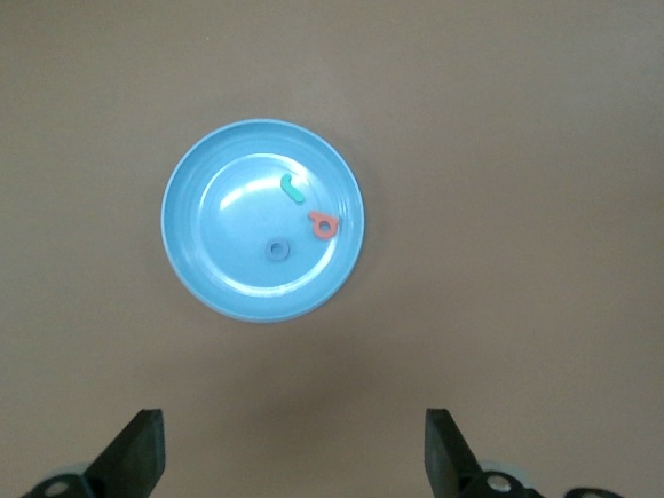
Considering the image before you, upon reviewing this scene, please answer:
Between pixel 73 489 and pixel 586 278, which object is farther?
pixel 586 278

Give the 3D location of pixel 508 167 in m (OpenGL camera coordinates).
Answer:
(0.192, 0.088, -0.484)

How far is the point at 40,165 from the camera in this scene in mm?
436

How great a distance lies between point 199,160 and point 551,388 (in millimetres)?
455

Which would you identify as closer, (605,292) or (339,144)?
(339,144)

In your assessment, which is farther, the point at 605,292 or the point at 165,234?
the point at 605,292

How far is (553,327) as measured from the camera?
0.497 metres

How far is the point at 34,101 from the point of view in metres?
0.433

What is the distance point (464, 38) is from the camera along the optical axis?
473 mm

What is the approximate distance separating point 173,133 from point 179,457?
33.9 centimetres

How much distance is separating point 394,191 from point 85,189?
1.040ft

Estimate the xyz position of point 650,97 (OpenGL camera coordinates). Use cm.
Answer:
(35.5, 16.8, -49.7)

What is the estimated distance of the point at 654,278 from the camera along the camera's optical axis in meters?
0.507

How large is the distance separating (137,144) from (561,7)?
18.63 inches

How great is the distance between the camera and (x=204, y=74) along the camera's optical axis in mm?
448

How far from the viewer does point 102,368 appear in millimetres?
451

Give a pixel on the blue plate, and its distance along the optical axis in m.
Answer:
(223, 196), 0.450 m

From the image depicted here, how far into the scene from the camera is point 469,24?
1.551ft
